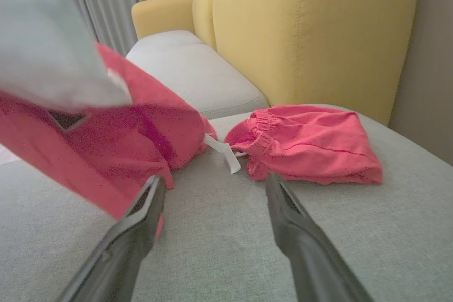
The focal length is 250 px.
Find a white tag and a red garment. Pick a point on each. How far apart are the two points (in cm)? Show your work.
White tag: at (217, 145), depth ~ 32.3 cm
Red garment: at (304, 142), depth ~ 27.6 cm
Gap across the image ~ 9.6 cm
Depth gap = 32.3 - 27.6 = 4.7 cm
Straight-line distance = sqrt(gap across the image**2 + depth gap**2) = sqrt(9.6**2 + 4.7**2) = 10.7 cm
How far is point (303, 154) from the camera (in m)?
0.26
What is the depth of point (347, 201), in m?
0.26
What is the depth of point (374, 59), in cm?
57.8
